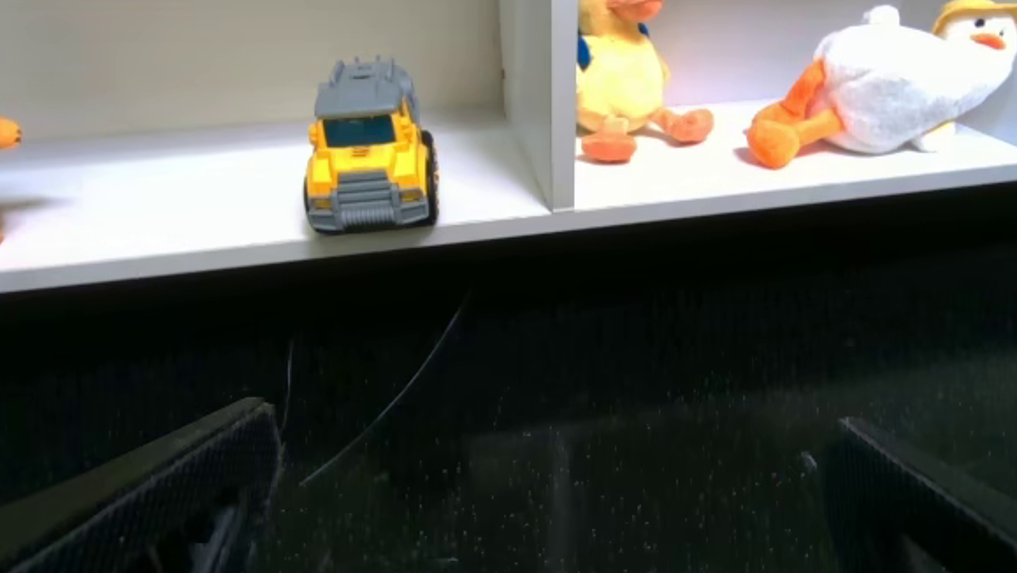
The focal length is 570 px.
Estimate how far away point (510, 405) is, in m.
0.32
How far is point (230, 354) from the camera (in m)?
0.36
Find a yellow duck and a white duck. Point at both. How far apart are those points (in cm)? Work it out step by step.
Yellow duck: at (620, 69), depth ≈ 35.5 cm
White duck: at (886, 90), depth ≈ 32.4 cm
Gap in the image plane ≈ 14.9 cm
Depth gap = 35.5 − 32.4 = 3.1 cm
Distance = √(gap in the image plane² + depth gap²) = √(14.9² + 3.1²) = 15.2 cm
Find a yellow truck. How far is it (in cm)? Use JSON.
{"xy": [375, 164], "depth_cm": 25.9}
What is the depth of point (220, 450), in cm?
8.2
